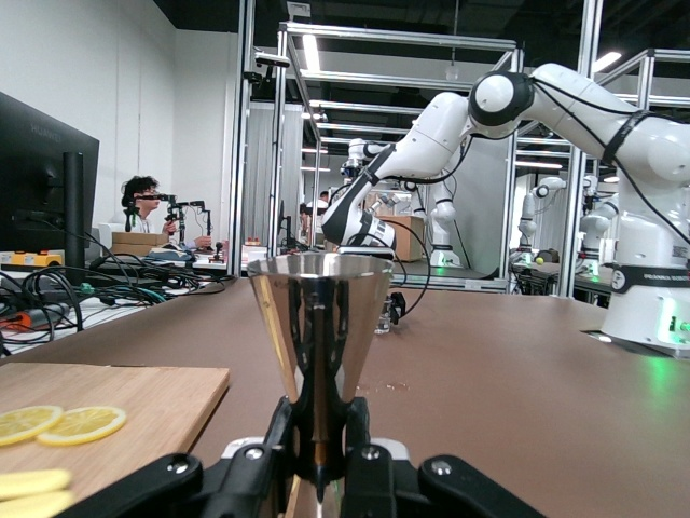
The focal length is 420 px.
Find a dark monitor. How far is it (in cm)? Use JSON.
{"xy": [41, 148], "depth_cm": 94.2}
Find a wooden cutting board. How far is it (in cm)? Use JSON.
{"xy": [168, 401], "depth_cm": 37.8}
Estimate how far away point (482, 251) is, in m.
2.509
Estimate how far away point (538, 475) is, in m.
0.324
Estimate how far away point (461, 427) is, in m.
0.401
